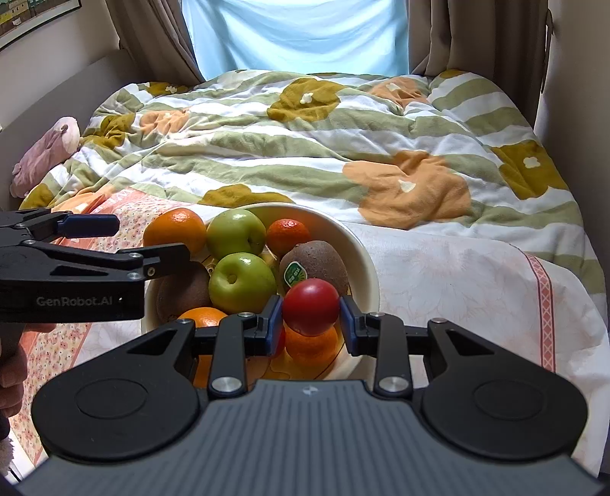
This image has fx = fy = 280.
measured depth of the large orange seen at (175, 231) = 8.3in
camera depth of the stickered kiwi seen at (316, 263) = 8.3in
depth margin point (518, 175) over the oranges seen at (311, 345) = 14.5in
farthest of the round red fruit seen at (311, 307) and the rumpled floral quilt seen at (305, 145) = the rumpled floral quilt
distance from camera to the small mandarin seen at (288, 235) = 9.5in
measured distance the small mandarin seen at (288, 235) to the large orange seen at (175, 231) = 3.7in
